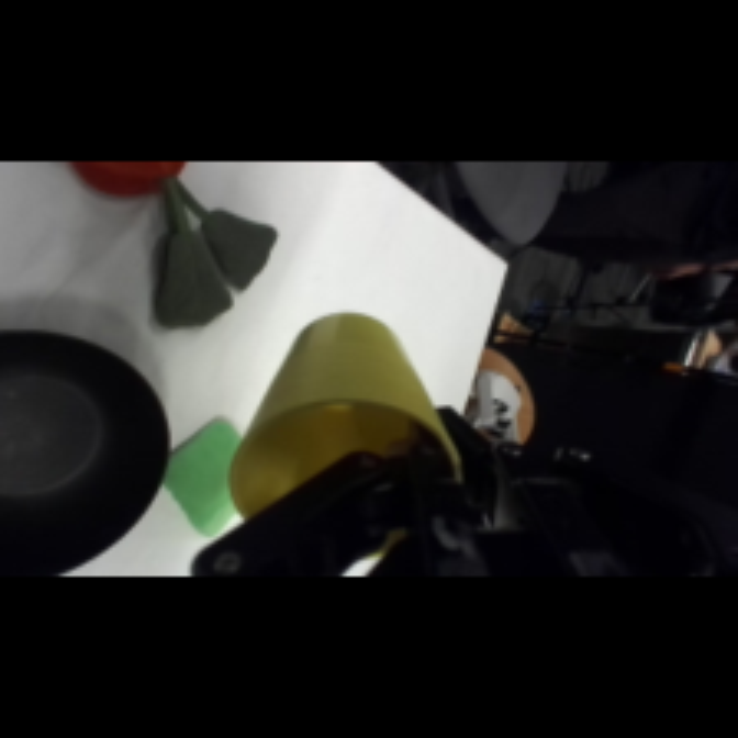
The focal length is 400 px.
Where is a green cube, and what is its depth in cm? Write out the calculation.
Pixel: (205, 472)
Opposite edges: (199, 531), (204, 426)
Apparent size = sqrt((204 - 199)**2 + (531 - 426)**2) = 105 px
Physical size ~ 9.4 cm
Depth = focal length * physical size / apparent size = 400 * 9.4 / 105 = 35.8 cm
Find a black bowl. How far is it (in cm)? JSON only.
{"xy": [67, 433], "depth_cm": 31.4}
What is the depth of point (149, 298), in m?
0.34
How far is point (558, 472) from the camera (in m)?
0.11
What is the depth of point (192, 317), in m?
0.34
